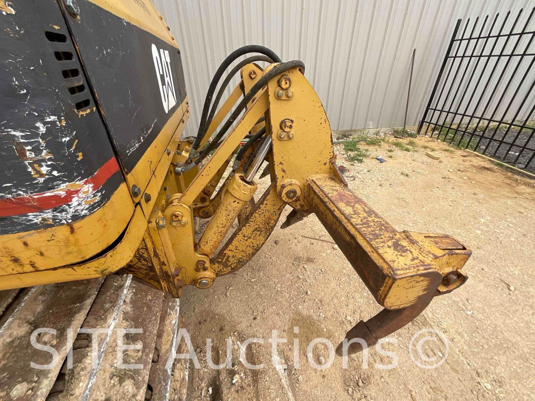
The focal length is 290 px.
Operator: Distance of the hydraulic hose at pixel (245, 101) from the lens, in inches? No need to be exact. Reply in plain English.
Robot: The hydraulic hose at pixel (245, 101) lies at roughly 54 inches from the camera.
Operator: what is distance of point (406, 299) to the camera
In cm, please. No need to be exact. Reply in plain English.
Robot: Point (406, 299) is at a depth of 97 centimetres.
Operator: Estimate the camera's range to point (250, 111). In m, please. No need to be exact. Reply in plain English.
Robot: In camera coordinates, point (250, 111) has a depth of 1.33 metres.
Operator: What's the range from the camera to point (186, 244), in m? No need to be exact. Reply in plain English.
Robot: From the viewpoint of this photo, point (186, 244) is 1.50 metres away.
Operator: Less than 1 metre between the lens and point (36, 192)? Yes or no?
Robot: yes
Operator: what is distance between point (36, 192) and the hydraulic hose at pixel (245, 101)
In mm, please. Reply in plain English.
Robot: The distance from point (36, 192) to the hydraulic hose at pixel (245, 101) is 897 millimetres.
